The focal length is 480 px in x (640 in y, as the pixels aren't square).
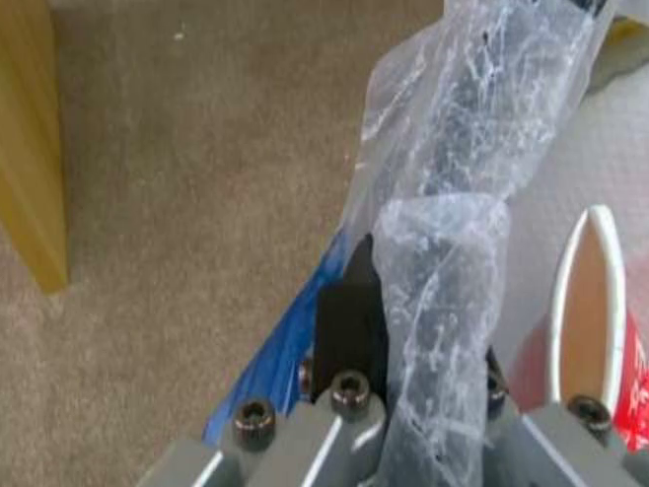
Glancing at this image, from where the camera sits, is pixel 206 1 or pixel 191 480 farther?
pixel 206 1

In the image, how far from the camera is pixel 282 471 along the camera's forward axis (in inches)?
2.99

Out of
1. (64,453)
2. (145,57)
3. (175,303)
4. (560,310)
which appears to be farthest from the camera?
(145,57)

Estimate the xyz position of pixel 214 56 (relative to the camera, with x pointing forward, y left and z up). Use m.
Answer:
(0.671, 0.149, 0.191)

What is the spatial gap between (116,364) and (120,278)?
7.5 cm

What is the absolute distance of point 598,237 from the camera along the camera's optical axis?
0.13m

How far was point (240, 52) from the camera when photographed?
67.5 centimetres

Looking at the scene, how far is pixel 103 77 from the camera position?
646 mm

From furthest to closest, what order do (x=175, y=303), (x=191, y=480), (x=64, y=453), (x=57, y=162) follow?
(x=57, y=162)
(x=175, y=303)
(x=64, y=453)
(x=191, y=480)

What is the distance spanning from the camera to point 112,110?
0.61m

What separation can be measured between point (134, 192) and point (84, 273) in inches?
3.55

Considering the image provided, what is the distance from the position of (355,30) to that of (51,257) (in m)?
0.46

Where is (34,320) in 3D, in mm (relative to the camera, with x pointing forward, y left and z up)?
(474, 281, -56)

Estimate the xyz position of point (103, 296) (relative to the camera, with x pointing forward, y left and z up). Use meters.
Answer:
(0.488, 0.221, -0.039)

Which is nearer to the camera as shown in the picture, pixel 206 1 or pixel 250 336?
pixel 250 336

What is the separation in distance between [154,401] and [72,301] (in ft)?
0.41

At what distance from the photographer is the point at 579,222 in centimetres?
13.8

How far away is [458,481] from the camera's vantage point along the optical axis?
0.278ft

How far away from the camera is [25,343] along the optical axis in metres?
0.46

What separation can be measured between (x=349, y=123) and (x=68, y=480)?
0.42 m

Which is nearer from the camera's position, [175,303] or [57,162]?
[175,303]

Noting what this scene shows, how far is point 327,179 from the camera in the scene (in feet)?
1.86

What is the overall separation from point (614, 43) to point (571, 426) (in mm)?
99
